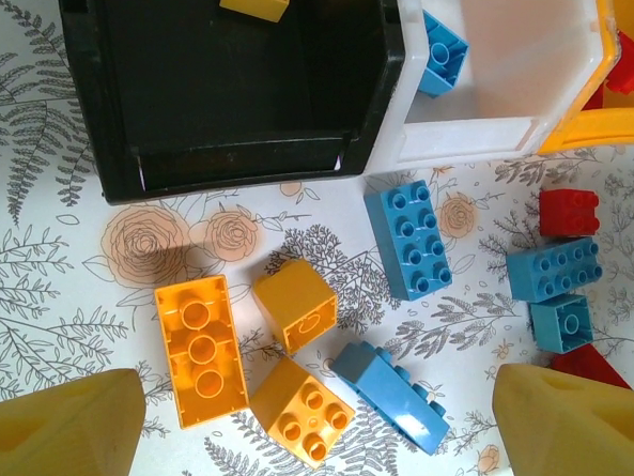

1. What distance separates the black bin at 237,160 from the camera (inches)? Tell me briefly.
About 7.1 inches from the camera.
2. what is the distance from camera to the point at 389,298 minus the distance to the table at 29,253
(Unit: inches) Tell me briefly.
Roughly 2.7 inches farther from the camera.
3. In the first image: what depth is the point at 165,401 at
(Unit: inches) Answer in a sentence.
The point at 165,401 sits about 7.9 inches away.
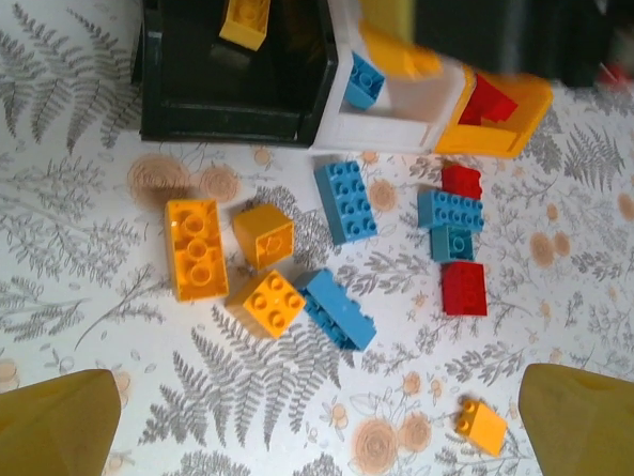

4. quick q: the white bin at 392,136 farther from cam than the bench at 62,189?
Yep
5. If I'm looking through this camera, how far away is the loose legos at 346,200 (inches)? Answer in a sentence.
It's about 12.9 inches away.
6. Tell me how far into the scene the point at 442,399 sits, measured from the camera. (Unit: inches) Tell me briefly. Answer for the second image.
Approximately 14.2 inches.
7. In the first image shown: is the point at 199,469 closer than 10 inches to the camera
Yep
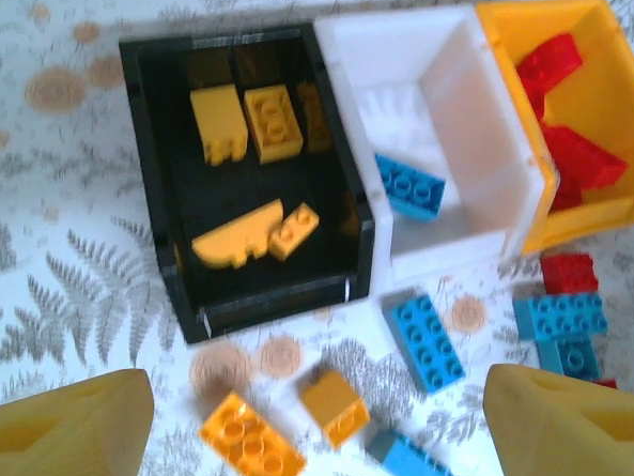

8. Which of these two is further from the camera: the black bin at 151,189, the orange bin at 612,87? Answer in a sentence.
The orange bin sits farther back.
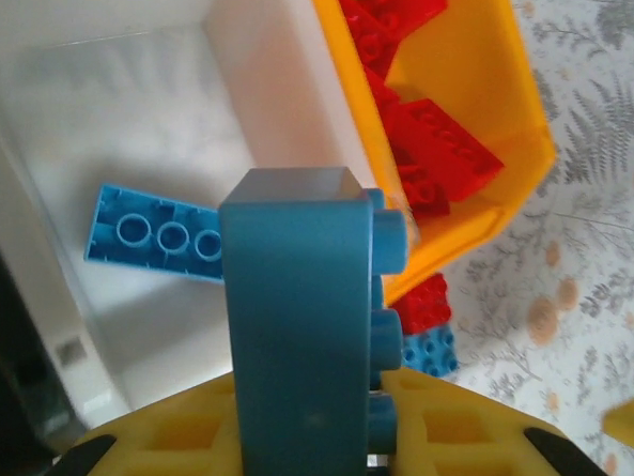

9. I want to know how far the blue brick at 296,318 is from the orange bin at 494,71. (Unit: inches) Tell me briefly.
Around 8.6 inches.
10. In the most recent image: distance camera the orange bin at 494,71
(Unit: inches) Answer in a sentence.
I'd say 8.8 inches.
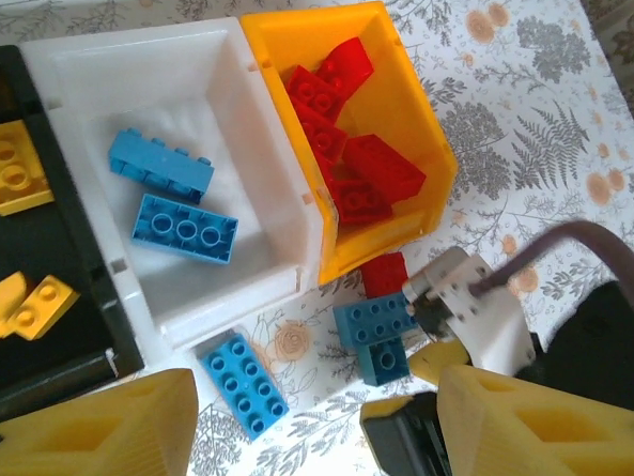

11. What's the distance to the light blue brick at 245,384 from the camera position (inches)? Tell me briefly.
Looks like 10.8 inches.
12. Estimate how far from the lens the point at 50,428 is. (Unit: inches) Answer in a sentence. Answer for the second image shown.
Its depth is about 2.8 inches.
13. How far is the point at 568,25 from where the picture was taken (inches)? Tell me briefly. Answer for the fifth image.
Maybe 21.3 inches.
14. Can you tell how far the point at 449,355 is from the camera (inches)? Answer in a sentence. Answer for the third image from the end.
I'd say 11.5 inches.
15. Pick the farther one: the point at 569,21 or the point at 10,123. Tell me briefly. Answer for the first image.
the point at 569,21
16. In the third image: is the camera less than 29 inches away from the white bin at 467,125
Yep
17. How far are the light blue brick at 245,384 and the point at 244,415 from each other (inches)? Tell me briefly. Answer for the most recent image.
Straight line: 0.8 inches.
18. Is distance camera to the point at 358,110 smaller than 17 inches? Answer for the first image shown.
Yep
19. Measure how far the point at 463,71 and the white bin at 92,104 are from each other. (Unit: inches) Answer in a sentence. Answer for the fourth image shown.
It's about 7.7 inches.
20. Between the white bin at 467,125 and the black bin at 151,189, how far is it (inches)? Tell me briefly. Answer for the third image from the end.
Estimated: 9.2 inches.
